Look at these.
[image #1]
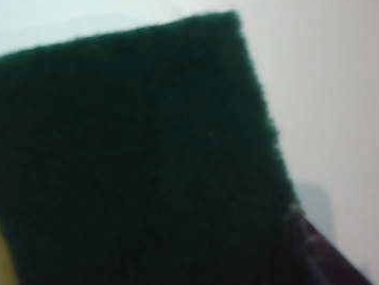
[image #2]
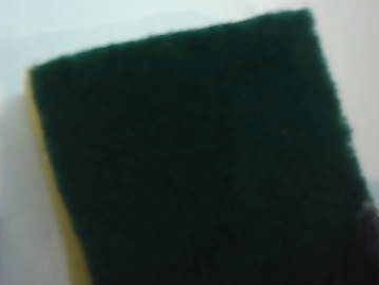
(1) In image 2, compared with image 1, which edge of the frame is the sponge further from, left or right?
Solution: left
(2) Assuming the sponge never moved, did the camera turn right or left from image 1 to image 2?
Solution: left
